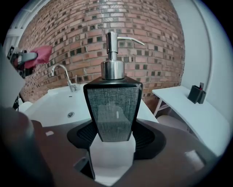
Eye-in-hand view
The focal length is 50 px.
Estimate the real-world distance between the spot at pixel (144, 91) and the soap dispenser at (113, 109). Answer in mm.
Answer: That's roughly 576 millimetres.
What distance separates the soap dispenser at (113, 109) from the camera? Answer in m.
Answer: Depth: 0.06 metres.
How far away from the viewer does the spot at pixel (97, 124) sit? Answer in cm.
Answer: I'd say 7 centimetres.
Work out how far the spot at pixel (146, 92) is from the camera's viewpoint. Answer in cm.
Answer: The spot at pixel (146, 92) sits about 54 centimetres away.
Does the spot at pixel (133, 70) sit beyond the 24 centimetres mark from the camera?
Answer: yep
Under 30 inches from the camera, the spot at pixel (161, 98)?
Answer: yep
